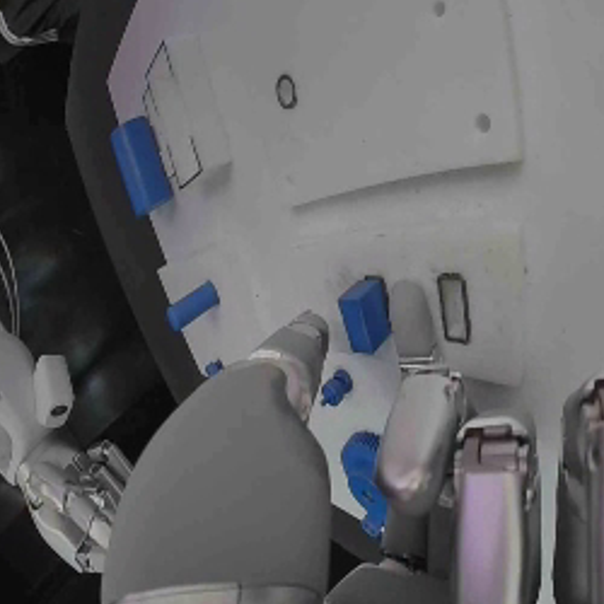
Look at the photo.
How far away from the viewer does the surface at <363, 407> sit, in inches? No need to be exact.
Somewhere near 7 in.
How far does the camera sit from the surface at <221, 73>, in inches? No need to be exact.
That's 7 in.
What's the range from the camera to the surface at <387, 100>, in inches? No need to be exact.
Close to 4 in.
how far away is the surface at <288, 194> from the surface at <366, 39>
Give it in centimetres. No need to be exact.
Approximately 7 cm.
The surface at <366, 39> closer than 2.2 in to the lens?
no
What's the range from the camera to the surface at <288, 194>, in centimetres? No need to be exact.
Depth: 15 cm.
